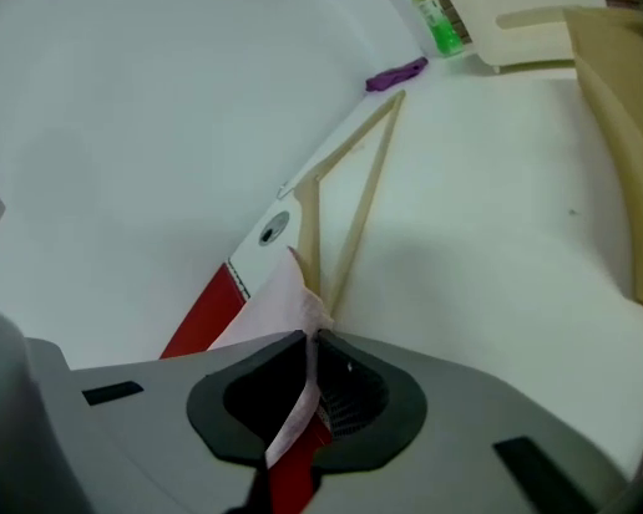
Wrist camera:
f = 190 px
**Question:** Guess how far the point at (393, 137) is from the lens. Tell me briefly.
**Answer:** It's 21.4 centimetres away.

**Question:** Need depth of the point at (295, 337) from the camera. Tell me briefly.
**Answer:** 9.8 centimetres from the camera.

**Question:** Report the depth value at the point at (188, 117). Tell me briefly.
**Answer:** The depth is 24.1 centimetres.

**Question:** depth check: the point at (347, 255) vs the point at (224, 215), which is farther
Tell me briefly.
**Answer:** That would be the point at (224, 215).

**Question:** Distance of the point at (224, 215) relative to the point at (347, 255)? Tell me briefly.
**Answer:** ~28.3 centimetres

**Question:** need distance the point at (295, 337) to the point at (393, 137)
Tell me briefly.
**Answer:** About 25.7 centimetres apart.

